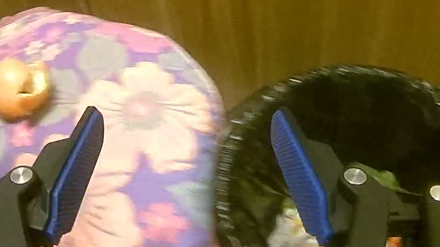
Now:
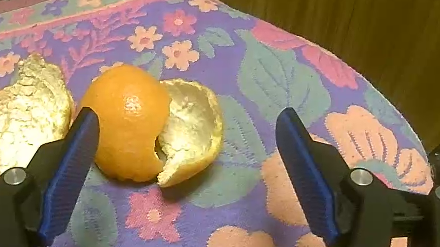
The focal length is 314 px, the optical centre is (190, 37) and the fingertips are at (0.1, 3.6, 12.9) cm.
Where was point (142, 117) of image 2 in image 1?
[12, 80]
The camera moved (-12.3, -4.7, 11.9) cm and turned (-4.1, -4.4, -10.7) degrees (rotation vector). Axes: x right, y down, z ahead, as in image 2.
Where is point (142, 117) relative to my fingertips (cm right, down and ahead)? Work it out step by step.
In image 1: (12, 80)
Lens distortion: too large to triangulate
Depth ~ 14.4 cm
Right of the camera ~ -2.3 cm
Down from the camera ~ 3.8 cm
Offset = (right, down, depth) - fingertips = (-2.3, 3.8, 14.4) - (0.1, 3.6, 12.9) = (-2.4, 0.2, 1.5) cm
Would the fingertips close on that exact spot? maybe
